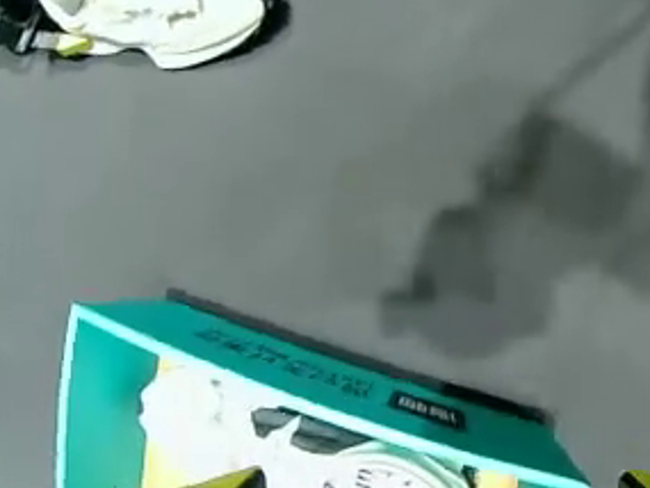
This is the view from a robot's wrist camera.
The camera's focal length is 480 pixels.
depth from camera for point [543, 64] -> Relative to the camera, point [543, 64] sits at a depth of 15.4 inches.
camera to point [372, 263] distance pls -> In this image, the depth of point [372, 263] is roughly 16.1 inches.
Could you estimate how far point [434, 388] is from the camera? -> The distance from the camera to point [434, 388] is 15.2 inches.
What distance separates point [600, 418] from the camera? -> Seen from the camera, point [600, 418] lies at a depth of 13.7 inches.
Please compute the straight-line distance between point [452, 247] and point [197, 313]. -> Taking depth into account, point [452, 247] and point [197, 313] are 9.1 inches apart.
